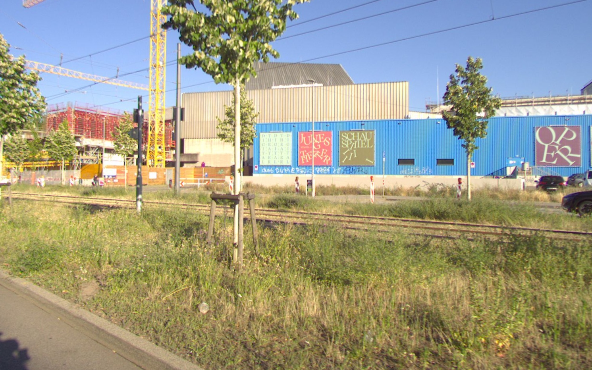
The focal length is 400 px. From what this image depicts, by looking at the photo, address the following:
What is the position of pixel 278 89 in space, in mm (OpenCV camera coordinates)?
(-3329, -17989, 76133)

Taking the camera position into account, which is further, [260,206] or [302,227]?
[260,206]

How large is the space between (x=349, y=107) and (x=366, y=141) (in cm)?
2143

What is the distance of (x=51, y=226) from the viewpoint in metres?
10.1

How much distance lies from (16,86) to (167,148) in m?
67.6

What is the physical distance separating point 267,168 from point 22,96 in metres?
40.6

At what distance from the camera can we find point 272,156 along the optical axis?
52378 millimetres

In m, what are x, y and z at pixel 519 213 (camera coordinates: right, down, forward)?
(7.14, 0.88, 13.47)

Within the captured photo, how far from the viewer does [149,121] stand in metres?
70.5

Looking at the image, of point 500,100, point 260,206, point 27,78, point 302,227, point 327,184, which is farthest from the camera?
point 327,184

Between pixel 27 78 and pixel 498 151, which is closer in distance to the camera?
pixel 27 78

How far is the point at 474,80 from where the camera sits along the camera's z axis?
604 inches

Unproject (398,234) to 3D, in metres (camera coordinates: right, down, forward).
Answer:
(2.43, 1.15, 9.85)

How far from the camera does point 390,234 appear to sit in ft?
32.8

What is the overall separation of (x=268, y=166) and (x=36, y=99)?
132 ft

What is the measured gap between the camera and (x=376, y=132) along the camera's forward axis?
49929 millimetres

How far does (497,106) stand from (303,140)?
36999 millimetres

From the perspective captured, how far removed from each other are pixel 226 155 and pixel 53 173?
30.5m

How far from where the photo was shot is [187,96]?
7584 cm

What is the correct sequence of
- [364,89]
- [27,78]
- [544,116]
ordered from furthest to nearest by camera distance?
[364,89] > [544,116] > [27,78]

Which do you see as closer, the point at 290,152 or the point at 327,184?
the point at 327,184

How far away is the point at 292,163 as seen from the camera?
5198 centimetres

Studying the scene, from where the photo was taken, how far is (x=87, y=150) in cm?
6309
